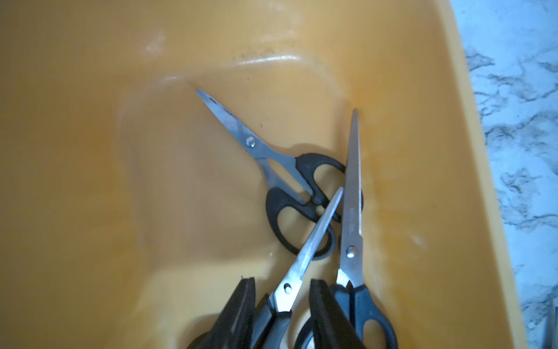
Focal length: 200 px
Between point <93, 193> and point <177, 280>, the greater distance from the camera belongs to point <177, 280>.
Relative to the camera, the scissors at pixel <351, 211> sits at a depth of 118 millimeters.
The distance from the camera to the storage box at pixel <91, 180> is 91 millimeters.
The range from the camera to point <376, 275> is 132 millimeters.
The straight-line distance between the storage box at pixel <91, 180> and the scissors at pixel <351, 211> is 135 millimeters.
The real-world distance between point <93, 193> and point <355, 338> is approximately 123 millimeters.
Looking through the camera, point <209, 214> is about 119 millimeters away.
